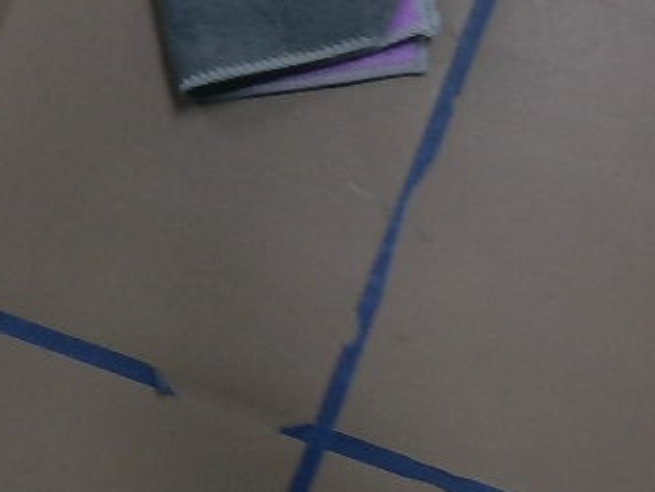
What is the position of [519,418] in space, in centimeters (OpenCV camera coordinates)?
(9.3, 8.3, 42.3)

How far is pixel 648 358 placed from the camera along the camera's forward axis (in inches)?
16.73

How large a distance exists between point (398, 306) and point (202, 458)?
119mm

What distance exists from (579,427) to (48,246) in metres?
0.269

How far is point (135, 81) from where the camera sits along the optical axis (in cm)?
43.5

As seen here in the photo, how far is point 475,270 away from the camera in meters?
0.428

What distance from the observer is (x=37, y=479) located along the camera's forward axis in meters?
0.421

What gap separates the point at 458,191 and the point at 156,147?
0.147 meters

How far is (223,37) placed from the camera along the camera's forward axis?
0.423m

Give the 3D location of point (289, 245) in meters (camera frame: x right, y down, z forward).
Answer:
(-0.018, 0.000, 0.429)

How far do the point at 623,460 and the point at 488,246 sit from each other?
4.79 inches

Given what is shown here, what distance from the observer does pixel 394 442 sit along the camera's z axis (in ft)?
1.386

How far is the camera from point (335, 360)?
16.74 inches

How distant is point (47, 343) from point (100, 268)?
0.044m

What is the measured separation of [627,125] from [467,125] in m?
0.078

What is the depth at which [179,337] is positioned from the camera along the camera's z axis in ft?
1.398

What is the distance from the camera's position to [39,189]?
432 millimetres

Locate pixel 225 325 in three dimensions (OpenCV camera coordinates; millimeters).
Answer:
(-49, 38, 427)
